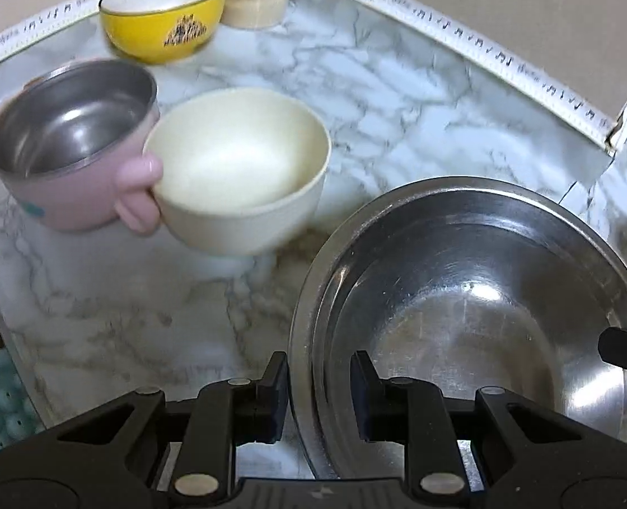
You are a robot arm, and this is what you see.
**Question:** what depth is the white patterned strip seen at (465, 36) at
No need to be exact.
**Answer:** roughly 35 centimetres

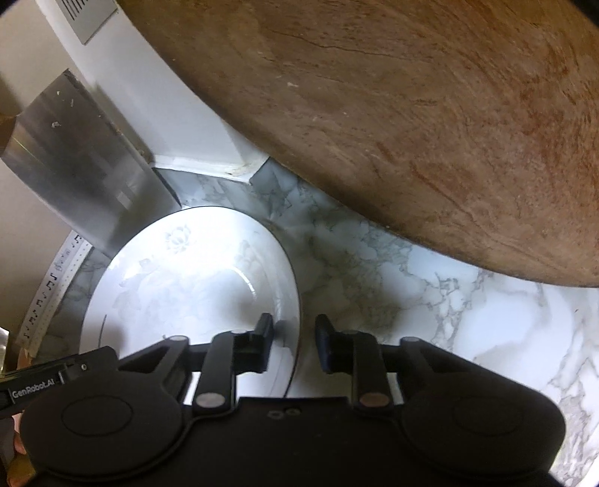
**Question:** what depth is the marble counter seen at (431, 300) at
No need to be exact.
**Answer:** roughly 16 centimetres

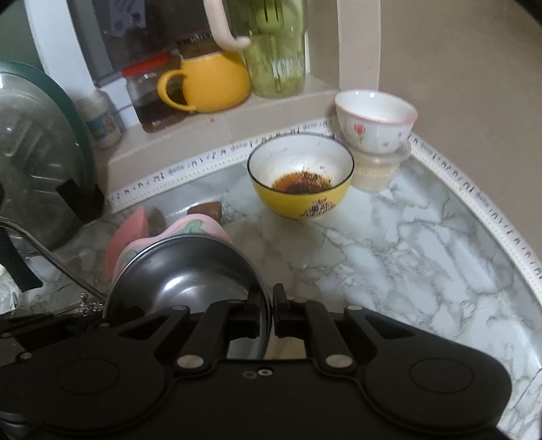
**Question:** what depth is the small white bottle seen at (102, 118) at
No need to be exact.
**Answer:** roughly 28 centimetres

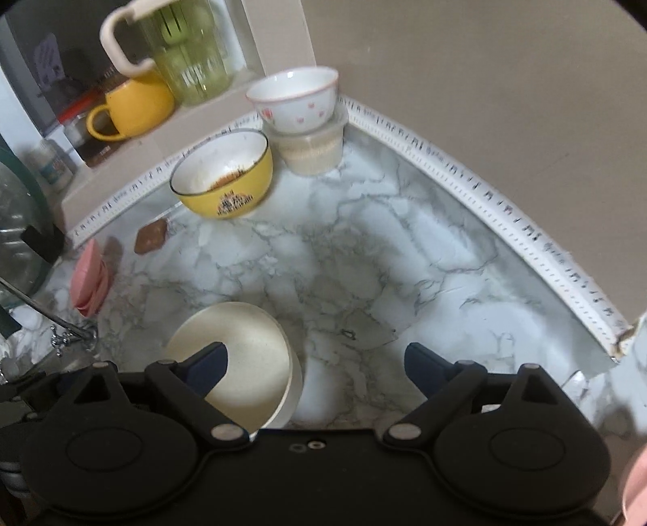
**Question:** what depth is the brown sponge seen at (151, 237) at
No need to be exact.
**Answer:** roughly 37 centimetres

